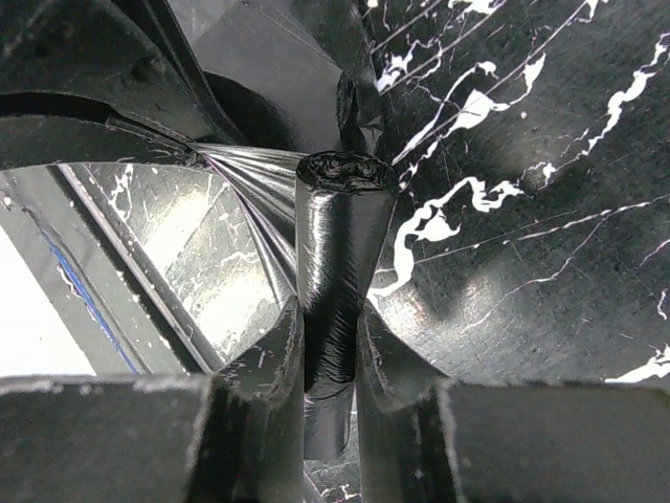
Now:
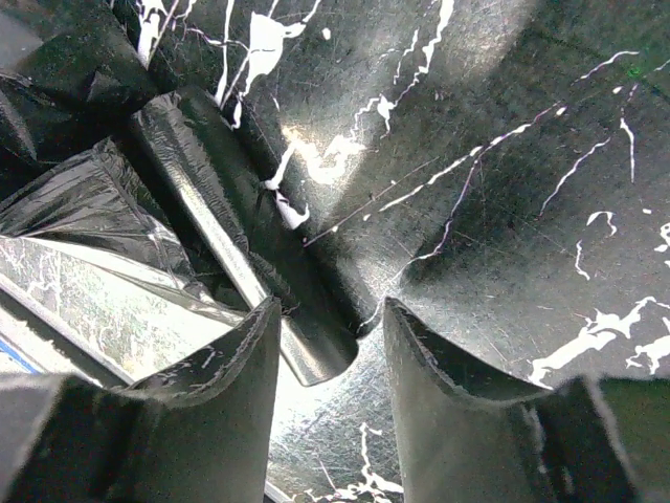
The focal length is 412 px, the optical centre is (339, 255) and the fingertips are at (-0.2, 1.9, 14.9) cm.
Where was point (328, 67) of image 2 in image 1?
[516, 135]
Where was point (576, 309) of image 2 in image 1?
[650, 341]
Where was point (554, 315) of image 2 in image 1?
[631, 343]
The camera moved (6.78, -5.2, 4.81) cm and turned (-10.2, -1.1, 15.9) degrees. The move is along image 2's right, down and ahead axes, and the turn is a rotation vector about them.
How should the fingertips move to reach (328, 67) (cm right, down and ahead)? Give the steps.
In image 1: (516, 135)
Lens distortion: small
Without the rotation = (516, 135) rotated by (10.2, 1.1, -15.9) degrees = (486, -1)
Shift in x = 486 - 328 = 158 px
Pixels from centre = 486 - 339 = 147 px
Depth = (focal length * move right - pixels from centre * move ahead) / shift = (412 * 6.78 - 147 * 4.81) / 158 = (2793.36 - 707.07) / 158 = 2086.29 / 158 = 13.2 cm
Right of the camera = (x - centre x) * depth / focal length = (328 - 339) * 13.2 / 412 = -0.4 cm
Down from the camera = (y - centre y) * depth / focal length = (67 - 255) * 13.2 / 412 = -6.0 cm
Offset = (right, down, depth) - fingertips = (-0.4, -6.0, 13.2) - (-0.2, 1.9, 14.9) = (-0.2, -7.9, -1.7) cm
Between the fingers? no
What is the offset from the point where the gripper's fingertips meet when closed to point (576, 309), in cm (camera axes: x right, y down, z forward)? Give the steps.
In image 1: (650, 341)
Lens distortion: small
Without the rotation = (650, 341) rotated by (10.2, 1.1, -15.9) degrees = (663, 178)
Shift in y = 178 - 309 = -131 px
Pixels from centre = 178 - 255 = -77 px
Depth = (focal length * move down - pixels from centre * move ahead) / shift = (412 * (-5.2) - (-77) * 4.81) / (-131) = (-2142.4 - (-370.37)) / (-131) = -1772.03 / (-131) = 13.5 cm
Right of the camera = (x - centre x) * depth / focal length = (576 - 339) * 13.5 / 412 = 7.8 cm
Down from the camera = (y - centre y) * depth / focal length = (309 - 255) * 13.5 / 412 = 1.8 cm
Offset = (right, down, depth) - fingertips = (7.8, 1.8, 13.5) - (-0.2, 1.9, 14.9) = (8.0, -0.1, -1.4) cm
Between the fingers? no
